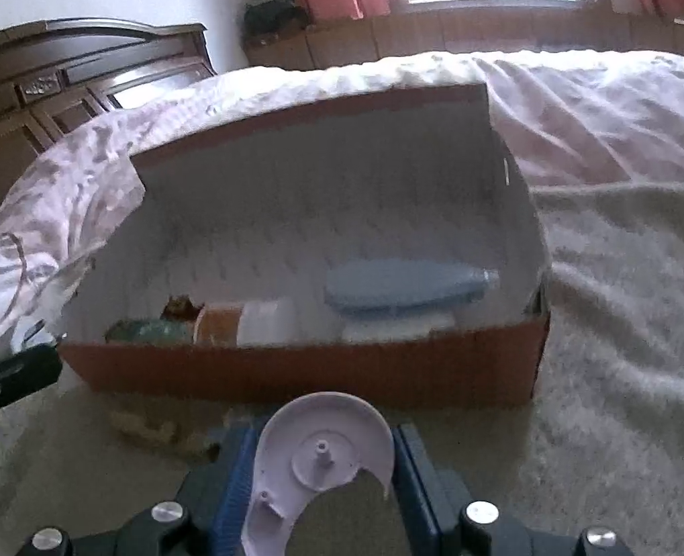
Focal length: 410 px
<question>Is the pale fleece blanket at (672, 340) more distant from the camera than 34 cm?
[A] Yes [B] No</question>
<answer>B</answer>
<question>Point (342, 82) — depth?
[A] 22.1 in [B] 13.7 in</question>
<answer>A</answer>
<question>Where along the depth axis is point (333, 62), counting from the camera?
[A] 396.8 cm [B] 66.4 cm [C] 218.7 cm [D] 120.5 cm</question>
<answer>C</answer>
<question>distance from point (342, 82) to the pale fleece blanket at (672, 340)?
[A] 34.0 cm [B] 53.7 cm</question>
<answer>B</answer>
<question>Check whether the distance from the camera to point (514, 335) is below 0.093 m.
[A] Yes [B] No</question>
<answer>B</answer>
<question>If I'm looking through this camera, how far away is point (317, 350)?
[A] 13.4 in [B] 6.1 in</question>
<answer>B</answer>
